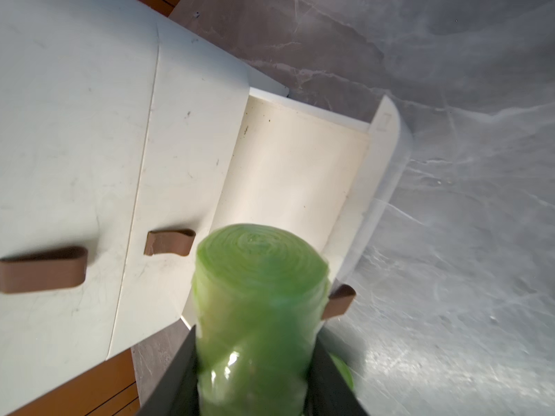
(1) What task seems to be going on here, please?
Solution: Possibly placing an item in a drawer
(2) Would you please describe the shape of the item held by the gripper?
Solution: It looks roughly cylindrical, with a rounded top.
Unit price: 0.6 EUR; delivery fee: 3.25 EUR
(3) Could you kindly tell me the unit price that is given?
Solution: The unit price is 0.6 EUR.
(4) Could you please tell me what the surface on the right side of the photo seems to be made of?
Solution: It seems to be made of grey marble or a marble-look stone.
(5) Camera distance of the spot at pixel column 316, row 15?
Solution: 226 mm
(6) Which has the larger distance to the camera, the open bottom drawer at pixel column 292, row 162 or the spot at pixel column 520, row 213?
Solution: the open bottom drawer at pixel column 292, row 162
